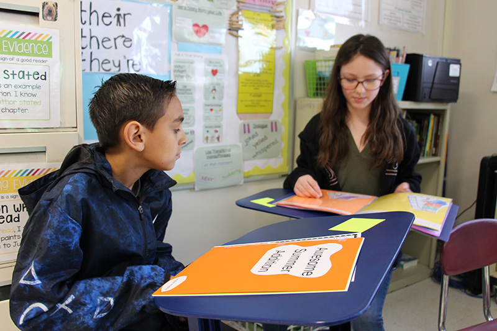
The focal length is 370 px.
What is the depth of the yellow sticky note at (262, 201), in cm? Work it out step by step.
Edges: (252, 200), (275, 206)
True size ≈ 9.4 cm
Size in pixels = √((275 − 252)² + (206 − 200)²) = 24 px
Depth = focal length × true size / size in pixels = 370 × 9.4 / 24 = 144.9 cm
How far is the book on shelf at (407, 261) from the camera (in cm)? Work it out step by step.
Edges: (400, 259), (417, 264)
True size ≈ 12.2 cm
Size in pixels = √((417 − 400)² + (264 − 259)²) = 18 px
Depth = focal length × true size / size in pixels = 370 × 12.2 / 18 = 250.8 cm
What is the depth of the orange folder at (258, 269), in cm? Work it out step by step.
Edges: (157, 289), (351, 281)
True size ≈ 34.4 cm
Size in pixels = √((351 − 157)² + (289 − 281)²) = 194 px
Depth = focal length × true size / size in pixels = 370 × 34.4 / 194 = 65.6 cm
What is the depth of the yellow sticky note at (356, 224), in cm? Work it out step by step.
Edges: (328, 229), (384, 219)
True size ≈ 14.1 cm
Size in pixels = √((384 − 328)² + (229 − 219)²) = 57 px
Depth = focal length × true size / size in pixels = 370 × 14.1 / 57 = 91.5 cm
